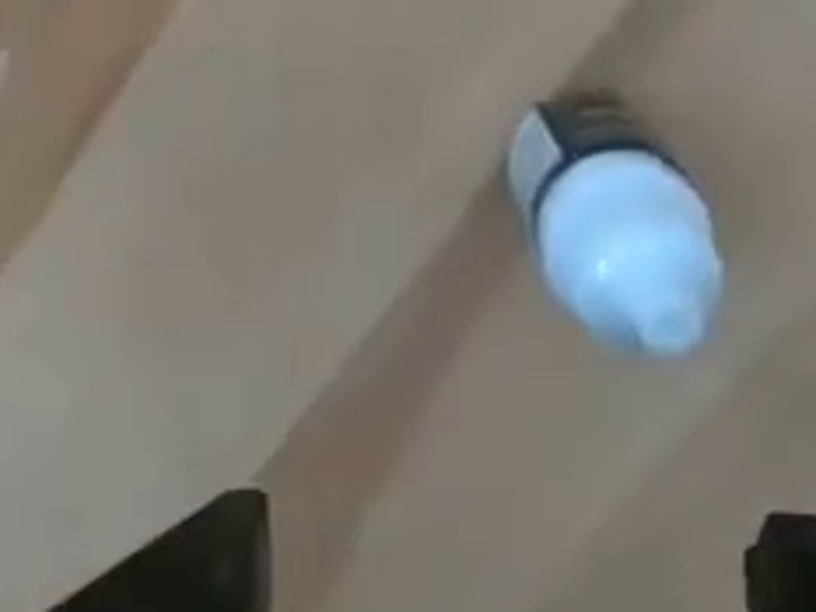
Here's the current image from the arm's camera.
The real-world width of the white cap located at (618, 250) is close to 1.8 cm.
